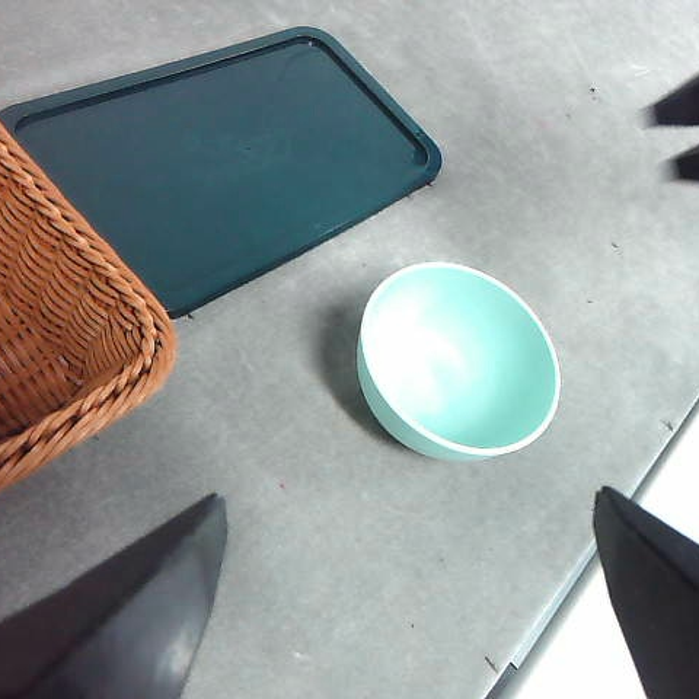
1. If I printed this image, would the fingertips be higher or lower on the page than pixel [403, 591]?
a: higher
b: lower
a
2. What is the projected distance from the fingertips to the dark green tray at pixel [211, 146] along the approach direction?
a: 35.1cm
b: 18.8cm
a
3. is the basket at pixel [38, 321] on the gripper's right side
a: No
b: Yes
a
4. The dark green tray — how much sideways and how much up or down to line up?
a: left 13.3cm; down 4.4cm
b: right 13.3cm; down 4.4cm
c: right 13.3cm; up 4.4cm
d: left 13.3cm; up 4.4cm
d
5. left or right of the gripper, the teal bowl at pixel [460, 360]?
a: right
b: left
a
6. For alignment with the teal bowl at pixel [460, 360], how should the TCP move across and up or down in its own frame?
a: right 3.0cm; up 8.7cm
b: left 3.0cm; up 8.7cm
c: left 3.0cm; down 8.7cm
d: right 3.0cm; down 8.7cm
d
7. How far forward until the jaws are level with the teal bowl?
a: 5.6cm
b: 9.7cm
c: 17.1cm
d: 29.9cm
d
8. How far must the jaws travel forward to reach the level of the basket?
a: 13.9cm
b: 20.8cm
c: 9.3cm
b
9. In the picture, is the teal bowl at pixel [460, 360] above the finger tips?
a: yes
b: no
a
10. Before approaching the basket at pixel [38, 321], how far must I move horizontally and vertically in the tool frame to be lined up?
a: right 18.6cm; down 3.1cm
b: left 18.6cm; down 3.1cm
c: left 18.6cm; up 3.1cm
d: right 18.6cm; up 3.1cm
b
